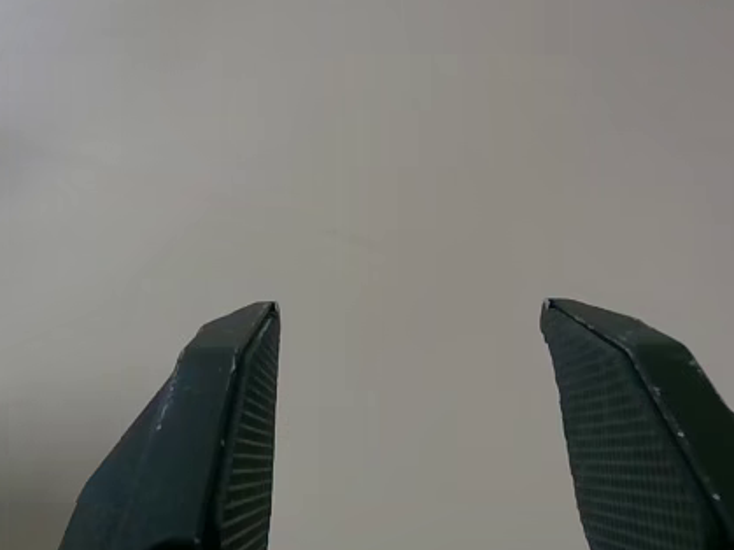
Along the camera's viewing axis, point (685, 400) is 70 mm out.
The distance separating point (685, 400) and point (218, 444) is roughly 46 mm.
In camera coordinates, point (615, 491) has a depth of 79 mm.
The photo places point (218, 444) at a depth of 65 mm.
